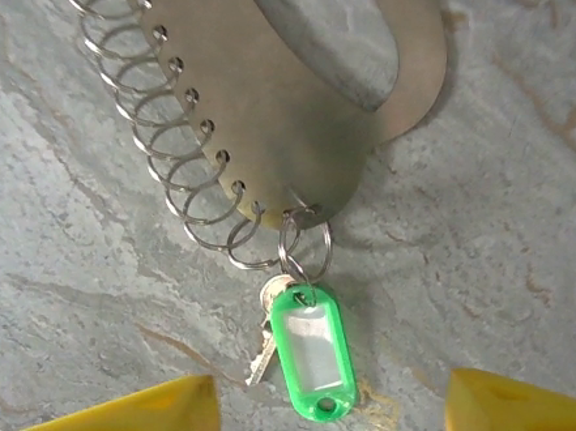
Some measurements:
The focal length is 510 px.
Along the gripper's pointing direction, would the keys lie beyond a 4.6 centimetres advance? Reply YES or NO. YES
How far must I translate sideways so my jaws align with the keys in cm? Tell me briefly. Just about 2.0 centimetres left.
